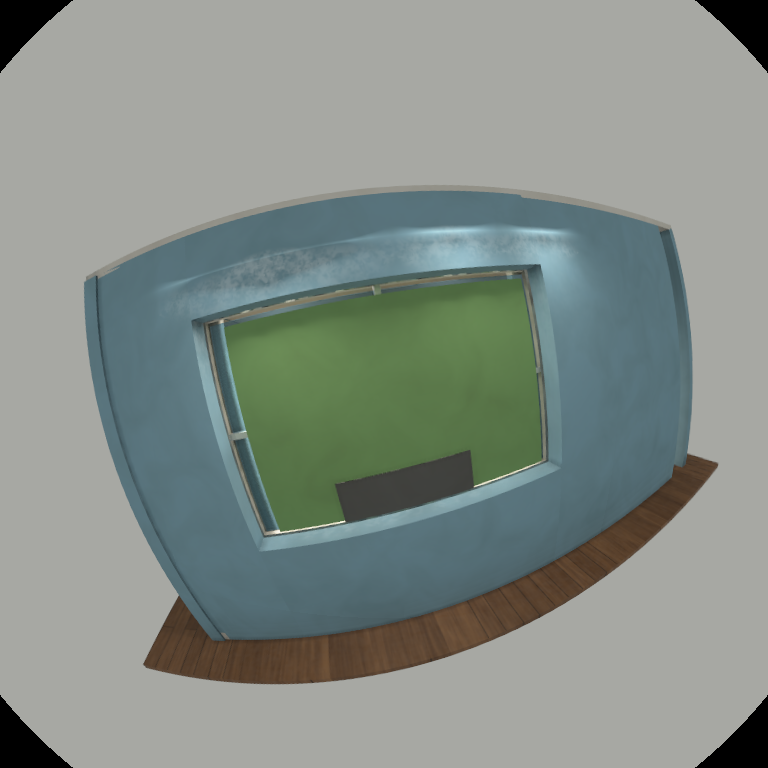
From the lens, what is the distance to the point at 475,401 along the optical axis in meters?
1.644

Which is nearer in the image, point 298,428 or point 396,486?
point 298,428

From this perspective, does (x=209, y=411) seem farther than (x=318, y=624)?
No

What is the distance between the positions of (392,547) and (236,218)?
2024 mm

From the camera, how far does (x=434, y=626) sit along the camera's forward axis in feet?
5.085

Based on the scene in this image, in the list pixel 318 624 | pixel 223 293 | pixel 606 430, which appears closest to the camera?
pixel 223 293

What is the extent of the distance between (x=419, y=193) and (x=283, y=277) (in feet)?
2.832

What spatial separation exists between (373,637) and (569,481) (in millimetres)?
1757

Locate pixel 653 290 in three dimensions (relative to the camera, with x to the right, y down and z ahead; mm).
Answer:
(2377, -825, 1771)

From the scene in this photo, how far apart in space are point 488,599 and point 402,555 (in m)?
0.845

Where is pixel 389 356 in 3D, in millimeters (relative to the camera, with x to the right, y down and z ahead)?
(28, -142, 1539)

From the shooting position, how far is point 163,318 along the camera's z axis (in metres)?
1.243

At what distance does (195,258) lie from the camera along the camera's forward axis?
1.241m

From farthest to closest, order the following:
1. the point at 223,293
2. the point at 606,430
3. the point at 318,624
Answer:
the point at 606,430
the point at 318,624
the point at 223,293

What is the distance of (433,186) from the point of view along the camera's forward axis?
140.0 cm

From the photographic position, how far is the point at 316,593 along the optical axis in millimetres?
1532

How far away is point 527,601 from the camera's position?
5.049ft

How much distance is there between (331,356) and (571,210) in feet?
6.313

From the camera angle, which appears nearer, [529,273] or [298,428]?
[298,428]

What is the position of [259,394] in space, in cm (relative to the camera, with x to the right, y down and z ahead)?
(-64.4, 5.4, 144.9)

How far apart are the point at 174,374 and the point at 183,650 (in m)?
2.168

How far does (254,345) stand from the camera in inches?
55.92

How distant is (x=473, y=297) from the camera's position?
1.582 meters
